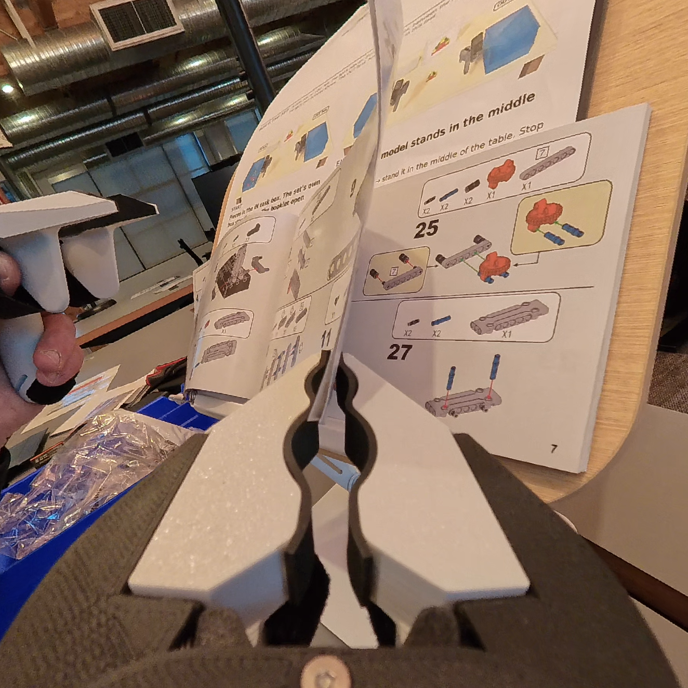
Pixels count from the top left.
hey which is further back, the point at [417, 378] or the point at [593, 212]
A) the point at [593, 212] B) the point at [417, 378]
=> B) the point at [417, 378]
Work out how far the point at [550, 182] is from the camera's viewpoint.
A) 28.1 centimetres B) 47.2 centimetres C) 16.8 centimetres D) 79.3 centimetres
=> C) 16.8 centimetres
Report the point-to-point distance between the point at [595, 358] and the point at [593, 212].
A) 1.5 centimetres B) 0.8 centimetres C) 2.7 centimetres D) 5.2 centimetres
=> D) 5.2 centimetres
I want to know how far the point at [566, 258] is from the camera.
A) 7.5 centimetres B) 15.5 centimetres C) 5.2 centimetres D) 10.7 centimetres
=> B) 15.5 centimetres
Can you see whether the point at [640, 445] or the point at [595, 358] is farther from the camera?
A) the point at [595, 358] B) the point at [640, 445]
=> B) the point at [640, 445]
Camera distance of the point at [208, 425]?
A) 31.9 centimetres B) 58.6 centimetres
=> B) 58.6 centimetres
